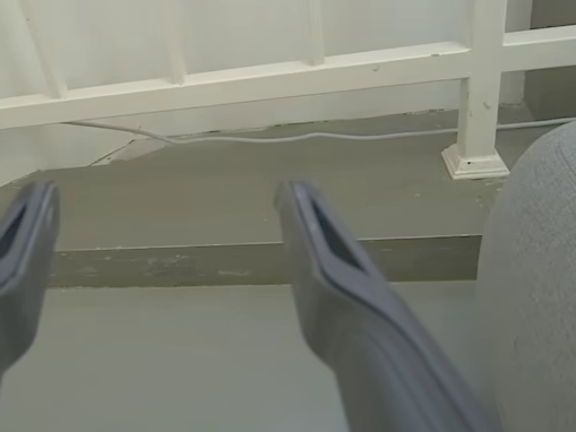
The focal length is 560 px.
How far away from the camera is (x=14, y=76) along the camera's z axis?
0.878 metres

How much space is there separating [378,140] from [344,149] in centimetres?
5.6

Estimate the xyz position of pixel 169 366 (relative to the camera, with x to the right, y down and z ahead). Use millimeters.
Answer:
(-145, 186, 689)

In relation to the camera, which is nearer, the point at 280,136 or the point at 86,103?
the point at 86,103

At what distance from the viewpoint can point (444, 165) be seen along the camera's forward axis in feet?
2.794

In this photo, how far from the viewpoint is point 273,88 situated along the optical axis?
74.9cm

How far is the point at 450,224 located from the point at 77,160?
65.3 cm

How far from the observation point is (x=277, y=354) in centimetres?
69.5

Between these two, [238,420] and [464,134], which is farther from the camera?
[464,134]

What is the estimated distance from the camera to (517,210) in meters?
0.447

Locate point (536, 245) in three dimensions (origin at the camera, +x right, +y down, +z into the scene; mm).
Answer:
(158, 18, 413)

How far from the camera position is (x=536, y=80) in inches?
36.74

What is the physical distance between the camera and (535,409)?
0.397 metres

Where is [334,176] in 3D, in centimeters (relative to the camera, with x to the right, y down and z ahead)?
(6.6, -5.8, 85.5)

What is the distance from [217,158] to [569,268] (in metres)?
0.634

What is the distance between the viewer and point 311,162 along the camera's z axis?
897 mm

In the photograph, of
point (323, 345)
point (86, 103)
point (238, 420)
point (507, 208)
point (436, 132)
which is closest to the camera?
point (323, 345)

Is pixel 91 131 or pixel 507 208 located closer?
pixel 507 208

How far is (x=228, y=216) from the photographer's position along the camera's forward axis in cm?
80.6

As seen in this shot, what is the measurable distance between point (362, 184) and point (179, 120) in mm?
353

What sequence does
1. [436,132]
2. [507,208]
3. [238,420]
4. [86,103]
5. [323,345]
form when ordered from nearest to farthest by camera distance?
[323,345]
[507,208]
[238,420]
[86,103]
[436,132]

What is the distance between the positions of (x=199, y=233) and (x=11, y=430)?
1.118 feet

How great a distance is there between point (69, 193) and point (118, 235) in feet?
0.573
